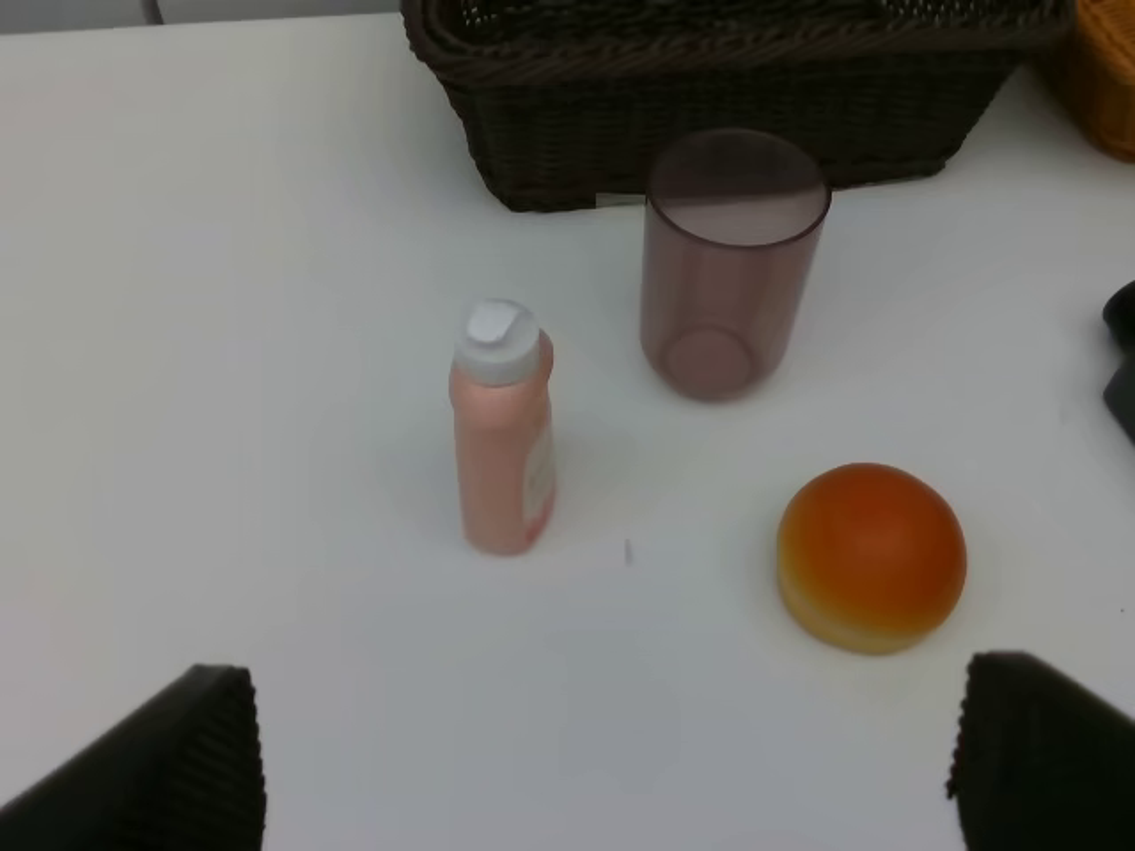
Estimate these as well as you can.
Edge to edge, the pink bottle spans 3.3 cm.
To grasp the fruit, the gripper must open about 6.5 cm.
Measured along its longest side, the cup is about 11.3 cm.
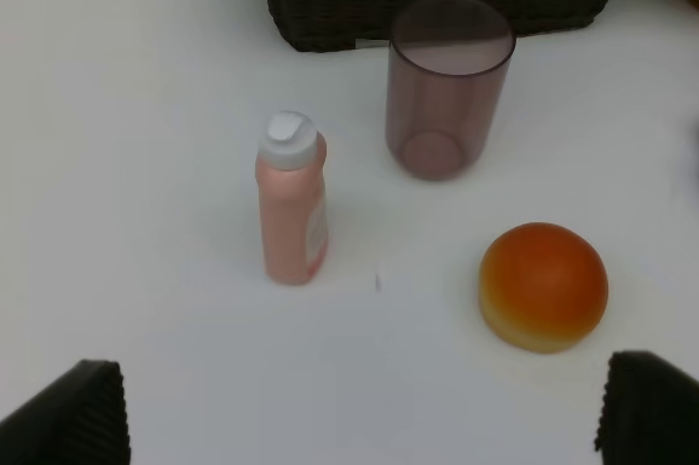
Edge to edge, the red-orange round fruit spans 6.5 cm.
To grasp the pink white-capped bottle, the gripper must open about 3.5 cm.
